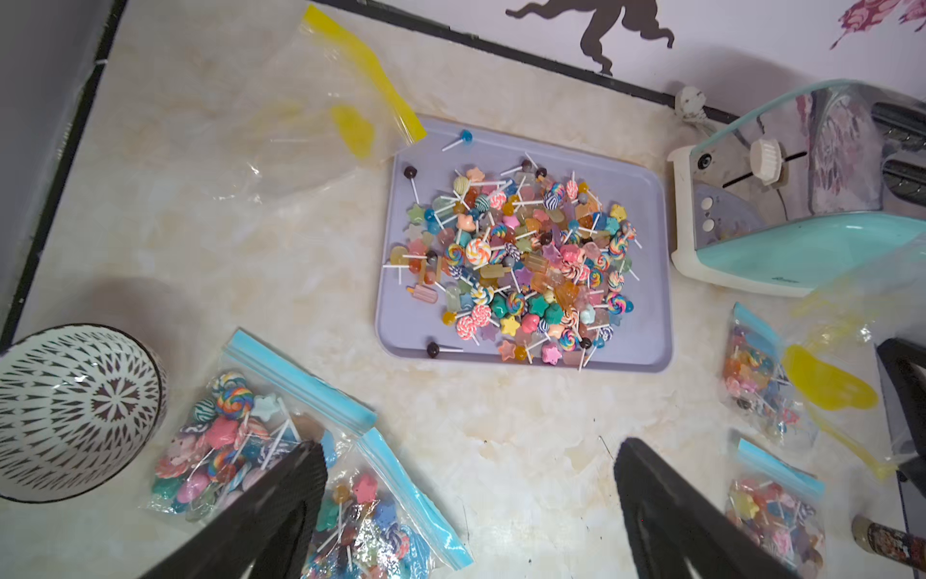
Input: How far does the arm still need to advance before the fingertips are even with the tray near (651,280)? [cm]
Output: 32.6
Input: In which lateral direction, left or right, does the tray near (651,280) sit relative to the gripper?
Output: right
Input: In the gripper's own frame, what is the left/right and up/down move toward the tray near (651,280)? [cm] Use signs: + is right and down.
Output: (25.1, 11.0)
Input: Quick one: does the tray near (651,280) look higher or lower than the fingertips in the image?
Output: higher
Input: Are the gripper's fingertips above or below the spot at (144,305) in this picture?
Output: below
